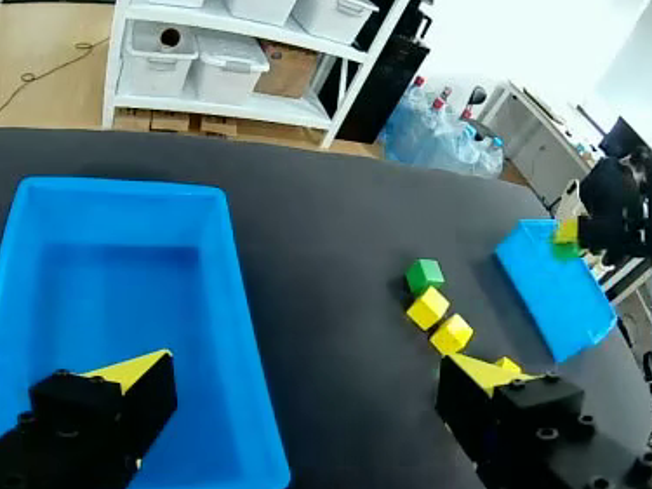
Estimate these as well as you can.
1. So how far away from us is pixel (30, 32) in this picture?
139 cm.
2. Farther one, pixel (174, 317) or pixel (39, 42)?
Pixel (39, 42).
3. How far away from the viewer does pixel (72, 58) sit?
142 cm.
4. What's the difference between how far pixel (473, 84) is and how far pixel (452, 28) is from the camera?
39 cm.
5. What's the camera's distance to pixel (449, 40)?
198 cm.
